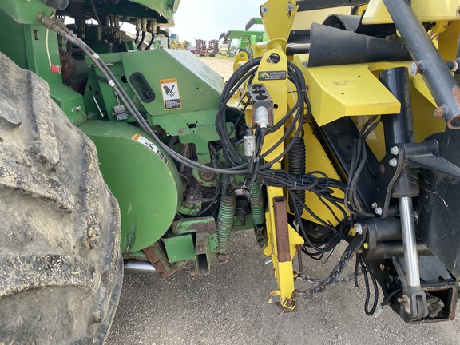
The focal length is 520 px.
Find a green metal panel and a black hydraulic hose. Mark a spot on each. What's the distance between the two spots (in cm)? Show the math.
Green metal panel: at (188, 89), depth ≈ 233.7 cm
Black hydraulic hose: at (137, 113), depth ≈ 220.3 cm
Gap in the image plane ≈ 23.8 cm
Depth gap = 233.7 - 220.3 = 13.4 cm
Total distance = sqrt(gap in the image plane^2 + depth gap^2) = sqrt(23.8^2 + 13.4^2) = 27.3 cm
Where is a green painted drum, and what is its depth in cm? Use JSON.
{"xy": [136, 181], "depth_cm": 217.4}
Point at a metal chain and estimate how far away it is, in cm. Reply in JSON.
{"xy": [327, 280], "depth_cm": 227.7}
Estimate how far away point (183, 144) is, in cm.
251.2
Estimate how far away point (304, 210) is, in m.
2.435
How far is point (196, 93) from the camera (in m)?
2.346
